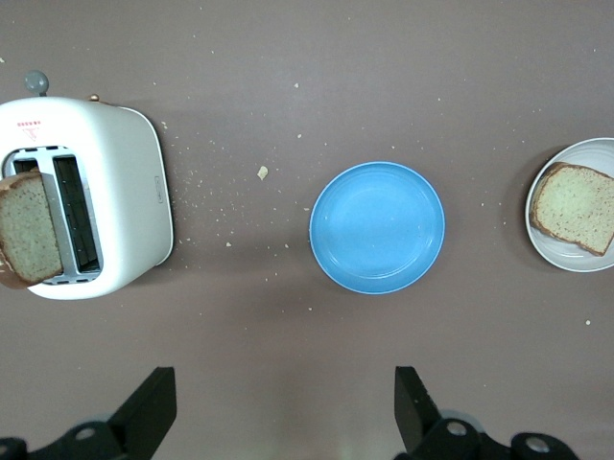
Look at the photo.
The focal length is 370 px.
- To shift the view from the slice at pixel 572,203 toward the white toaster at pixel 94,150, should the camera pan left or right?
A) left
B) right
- A
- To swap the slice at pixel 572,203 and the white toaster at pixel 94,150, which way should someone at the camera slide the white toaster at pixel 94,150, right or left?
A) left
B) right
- B
